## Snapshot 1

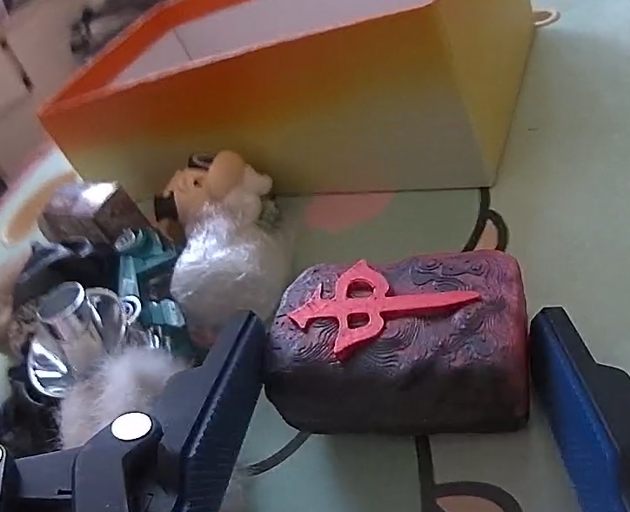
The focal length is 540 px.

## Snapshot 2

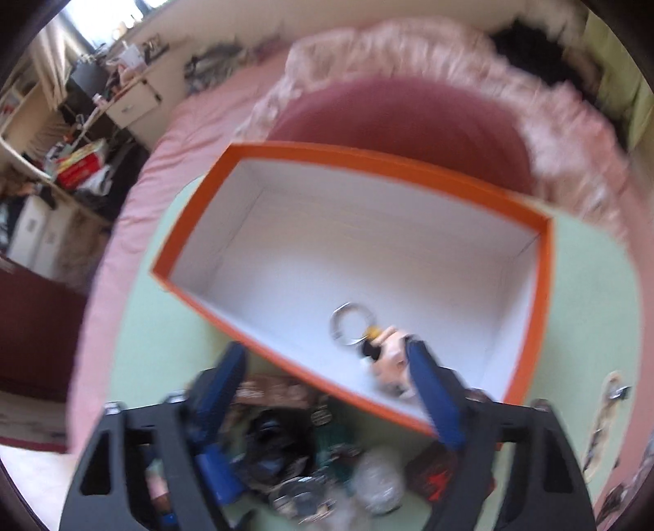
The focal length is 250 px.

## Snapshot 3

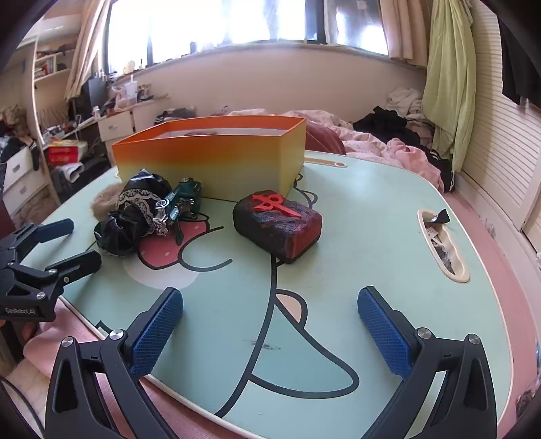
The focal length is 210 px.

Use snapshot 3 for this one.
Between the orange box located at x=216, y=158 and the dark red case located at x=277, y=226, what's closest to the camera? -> The dark red case
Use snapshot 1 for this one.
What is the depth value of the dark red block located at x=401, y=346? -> About 0.111 meters
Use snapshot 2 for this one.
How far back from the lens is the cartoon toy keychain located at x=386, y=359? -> About 0.131 meters
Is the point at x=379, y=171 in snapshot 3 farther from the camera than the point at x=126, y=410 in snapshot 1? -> Yes
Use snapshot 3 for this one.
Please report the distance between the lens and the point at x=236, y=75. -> About 1.090 meters
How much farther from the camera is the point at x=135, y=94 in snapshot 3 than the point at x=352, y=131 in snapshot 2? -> 0.712 meters
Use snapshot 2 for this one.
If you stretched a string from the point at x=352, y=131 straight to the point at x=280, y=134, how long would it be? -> About 0.093 meters
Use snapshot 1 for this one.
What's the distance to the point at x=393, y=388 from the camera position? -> About 0.109 meters
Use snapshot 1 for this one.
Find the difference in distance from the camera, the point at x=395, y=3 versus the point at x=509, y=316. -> About 0.143 meters
